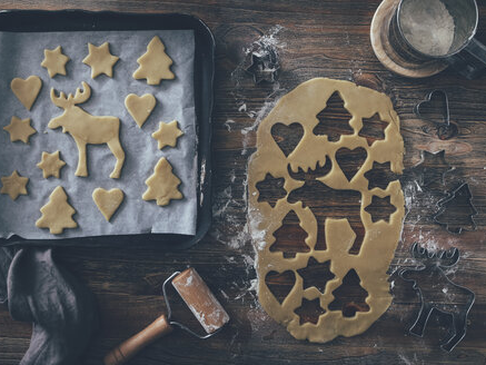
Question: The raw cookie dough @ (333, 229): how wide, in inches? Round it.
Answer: 8 in.

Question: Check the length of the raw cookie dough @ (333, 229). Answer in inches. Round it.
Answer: 13 in.

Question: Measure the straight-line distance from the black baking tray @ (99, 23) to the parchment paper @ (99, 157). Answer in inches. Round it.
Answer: 6 in.

